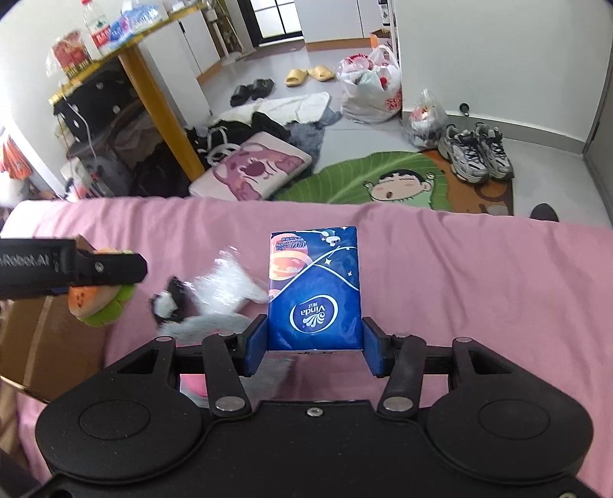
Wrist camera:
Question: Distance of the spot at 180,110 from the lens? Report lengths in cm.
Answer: 128.4 centimeters.

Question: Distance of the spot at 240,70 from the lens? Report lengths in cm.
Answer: 201.6 centimeters.

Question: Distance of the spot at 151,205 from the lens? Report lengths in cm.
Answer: 37.3 centimeters.

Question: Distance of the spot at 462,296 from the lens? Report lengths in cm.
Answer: 21.5 centimeters.

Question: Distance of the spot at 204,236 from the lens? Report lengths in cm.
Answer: 31.2 centimeters.

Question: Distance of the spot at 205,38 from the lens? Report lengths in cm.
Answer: 189.6 centimeters.

